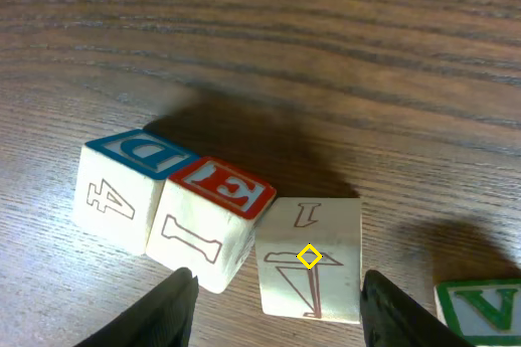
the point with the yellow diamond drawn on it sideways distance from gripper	1 centimeter to the right.
